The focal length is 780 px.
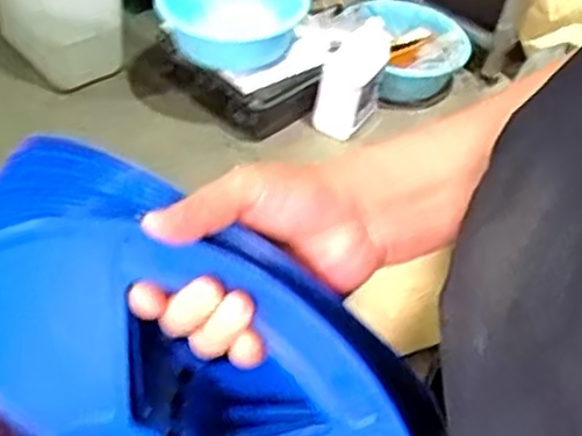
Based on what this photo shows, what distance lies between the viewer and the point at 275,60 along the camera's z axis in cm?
175.9

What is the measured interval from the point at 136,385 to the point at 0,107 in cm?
154.9

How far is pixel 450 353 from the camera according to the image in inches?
12.76

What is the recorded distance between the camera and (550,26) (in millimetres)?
1899

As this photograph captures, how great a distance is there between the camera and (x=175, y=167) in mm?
1727

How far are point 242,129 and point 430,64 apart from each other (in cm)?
48.0

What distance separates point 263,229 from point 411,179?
83 mm

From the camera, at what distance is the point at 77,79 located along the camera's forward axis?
1855mm

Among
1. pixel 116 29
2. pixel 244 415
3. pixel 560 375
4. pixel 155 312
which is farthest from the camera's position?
pixel 116 29

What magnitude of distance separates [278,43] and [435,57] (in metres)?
0.397

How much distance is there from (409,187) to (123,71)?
160.3 centimetres

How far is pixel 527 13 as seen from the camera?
1966mm

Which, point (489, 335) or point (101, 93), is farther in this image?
point (101, 93)

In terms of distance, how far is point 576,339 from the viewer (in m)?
0.238

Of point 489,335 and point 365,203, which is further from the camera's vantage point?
point 365,203

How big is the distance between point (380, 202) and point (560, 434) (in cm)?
18.2

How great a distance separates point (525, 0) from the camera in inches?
76.32

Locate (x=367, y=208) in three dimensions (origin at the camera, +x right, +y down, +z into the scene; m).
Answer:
(0.038, -0.005, 0.399)

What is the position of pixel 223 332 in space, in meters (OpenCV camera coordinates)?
(-0.033, 0.055, 0.379)

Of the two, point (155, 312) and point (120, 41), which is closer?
point (155, 312)

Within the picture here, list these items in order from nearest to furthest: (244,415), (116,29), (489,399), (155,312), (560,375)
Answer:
1. (560,375)
2. (489,399)
3. (155,312)
4. (244,415)
5. (116,29)

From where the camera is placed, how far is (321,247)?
39.5 centimetres

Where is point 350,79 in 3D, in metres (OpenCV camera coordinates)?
(0.135, -0.318, 1.793)
